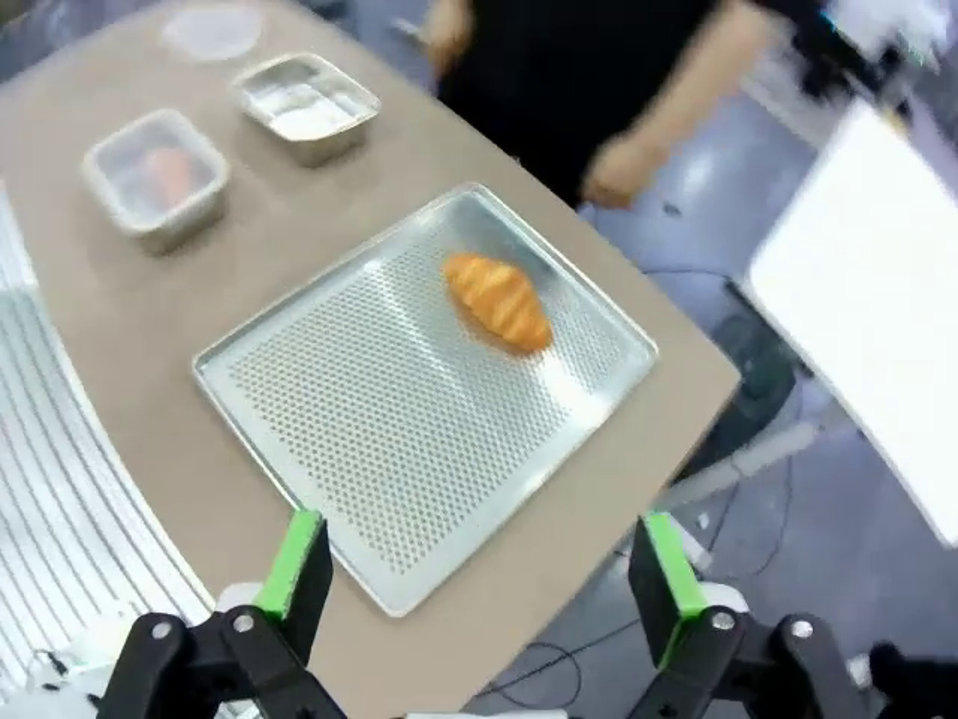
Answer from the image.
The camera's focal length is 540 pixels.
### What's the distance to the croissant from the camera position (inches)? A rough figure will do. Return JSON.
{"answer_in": 21}

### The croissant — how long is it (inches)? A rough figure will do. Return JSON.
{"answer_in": 5}

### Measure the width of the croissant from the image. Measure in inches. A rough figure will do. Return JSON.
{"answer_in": 3}

